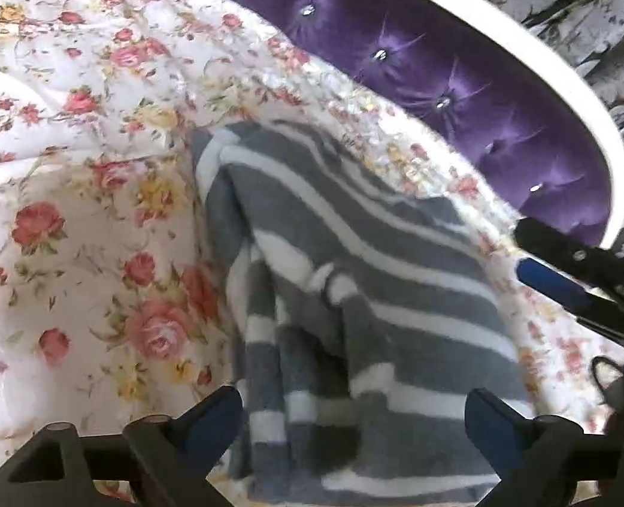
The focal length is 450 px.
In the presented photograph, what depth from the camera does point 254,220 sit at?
207 millimetres

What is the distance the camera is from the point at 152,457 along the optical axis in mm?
79

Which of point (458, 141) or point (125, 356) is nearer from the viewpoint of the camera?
point (125, 356)

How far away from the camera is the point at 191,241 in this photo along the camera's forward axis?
20.0 cm

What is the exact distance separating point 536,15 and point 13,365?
0.605 meters

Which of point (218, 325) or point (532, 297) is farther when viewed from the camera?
point (532, 297)

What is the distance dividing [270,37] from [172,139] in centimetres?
25.1

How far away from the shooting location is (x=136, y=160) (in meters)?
0.213

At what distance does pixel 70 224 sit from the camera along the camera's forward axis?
0.567 feet

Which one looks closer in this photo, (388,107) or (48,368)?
(48,368)

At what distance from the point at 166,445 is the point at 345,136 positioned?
1.088 feet

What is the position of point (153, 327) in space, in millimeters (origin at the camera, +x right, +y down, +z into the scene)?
(-63, 28, 168)

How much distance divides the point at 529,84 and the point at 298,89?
0.294 meters

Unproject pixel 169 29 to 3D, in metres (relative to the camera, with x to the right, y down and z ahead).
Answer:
(-0.123, -0.190, 0.331)

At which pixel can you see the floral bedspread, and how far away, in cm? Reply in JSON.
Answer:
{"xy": [30, 133], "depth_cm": 19.3}

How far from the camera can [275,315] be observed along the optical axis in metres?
0.183

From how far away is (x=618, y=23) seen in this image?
1.242ft

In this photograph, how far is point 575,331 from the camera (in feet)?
1.431

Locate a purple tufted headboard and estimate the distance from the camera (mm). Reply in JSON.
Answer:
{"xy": [420, 67], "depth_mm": 468}
